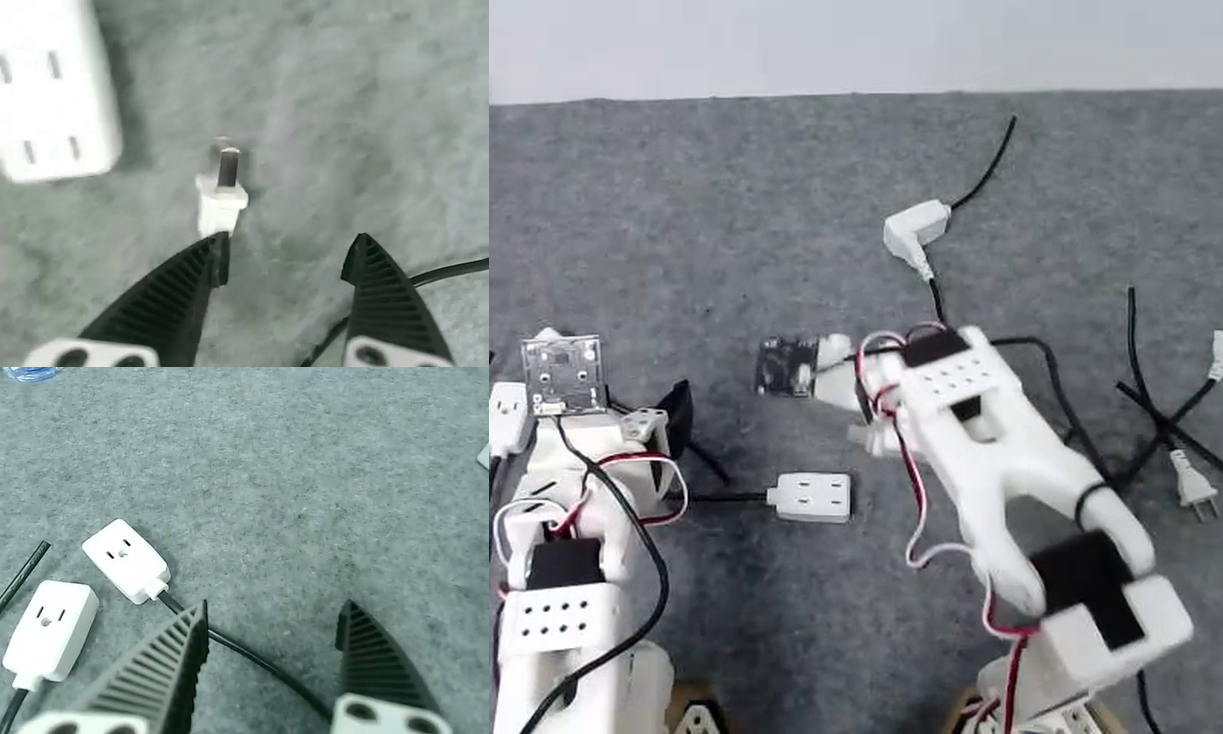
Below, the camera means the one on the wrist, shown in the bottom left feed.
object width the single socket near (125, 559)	3.0 cm
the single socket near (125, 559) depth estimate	20.0 cm
